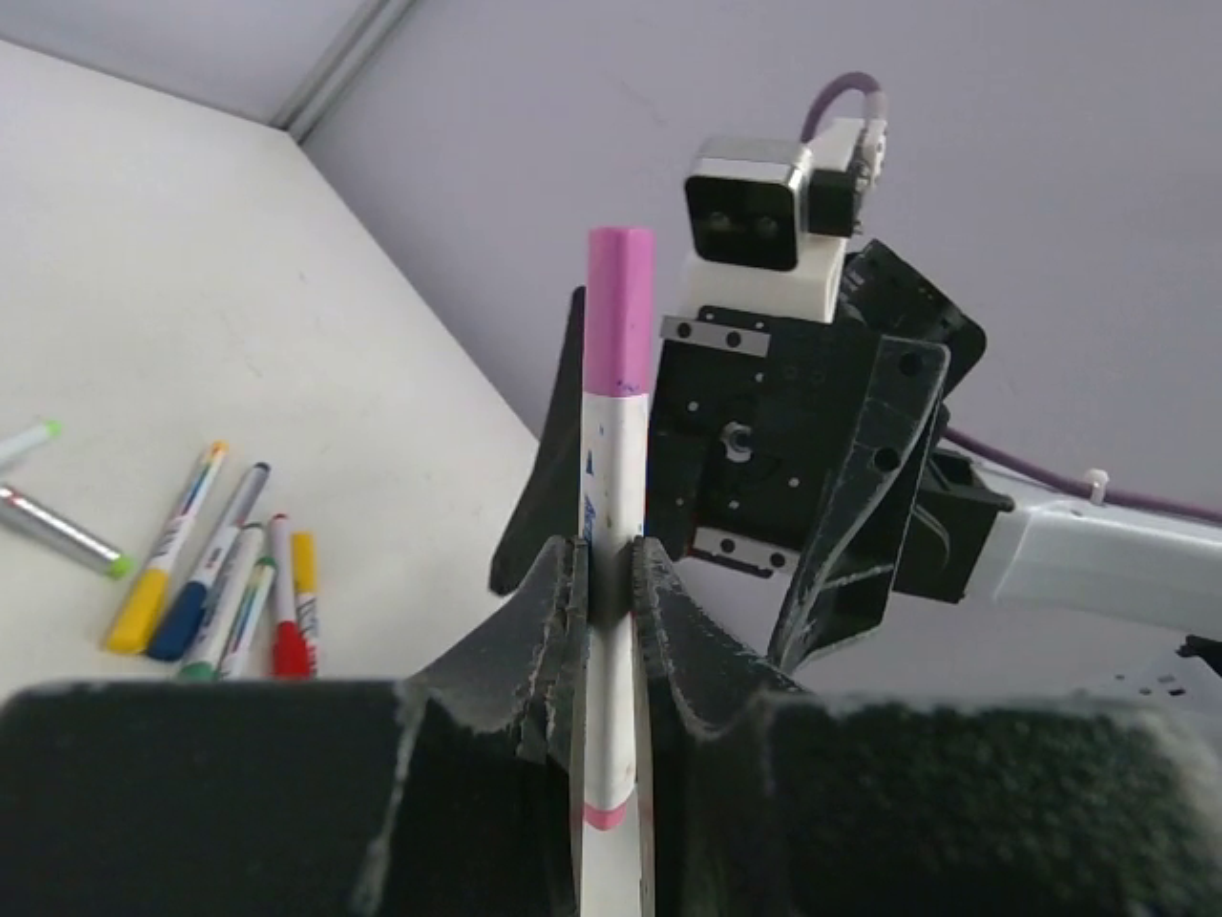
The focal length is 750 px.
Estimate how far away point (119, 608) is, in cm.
31.4
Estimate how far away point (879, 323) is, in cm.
32.2
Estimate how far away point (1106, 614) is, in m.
0.362
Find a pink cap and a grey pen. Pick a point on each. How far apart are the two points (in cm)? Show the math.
Pink cap: at (617, 367), depth ≈ 13.4 cm
Grey pen: at (23, 514), depth ≈ 29.8 cm
Gap across the image ≈ 24.1 cm
Depth gap = 29.8 − 13.4 = 16.4 cm
Distance = √(gap across the image² + depth gap²) = √(24.1² + 16.4²) = 29.2 cm
